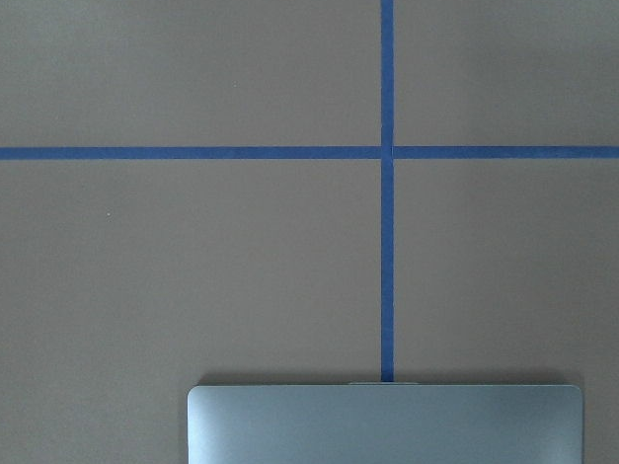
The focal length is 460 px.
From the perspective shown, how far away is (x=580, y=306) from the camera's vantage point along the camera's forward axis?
357mm

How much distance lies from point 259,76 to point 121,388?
0.270 m

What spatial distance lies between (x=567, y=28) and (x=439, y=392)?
0.297 metres

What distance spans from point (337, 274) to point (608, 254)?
212 mm

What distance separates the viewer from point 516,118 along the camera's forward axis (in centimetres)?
35.3

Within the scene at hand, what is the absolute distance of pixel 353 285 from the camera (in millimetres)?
360

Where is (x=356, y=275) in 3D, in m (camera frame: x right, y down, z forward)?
(0.037, 0.035, 0.360)

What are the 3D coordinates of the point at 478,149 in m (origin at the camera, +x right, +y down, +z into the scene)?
(0.131, -0.064, 0.355)

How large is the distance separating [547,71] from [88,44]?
357mm

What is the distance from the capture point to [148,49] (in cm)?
35.7

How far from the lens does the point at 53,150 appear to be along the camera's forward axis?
1.187 ft

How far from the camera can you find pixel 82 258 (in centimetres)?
36.4

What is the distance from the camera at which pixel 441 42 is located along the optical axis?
35.3 cm

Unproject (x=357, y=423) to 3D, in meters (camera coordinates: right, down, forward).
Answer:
(0.037, 0.147, 0.352)

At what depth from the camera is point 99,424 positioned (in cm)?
36.7

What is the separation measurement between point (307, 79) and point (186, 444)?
305mm

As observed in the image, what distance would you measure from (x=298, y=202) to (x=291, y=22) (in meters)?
0.140

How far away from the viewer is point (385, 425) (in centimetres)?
35.1
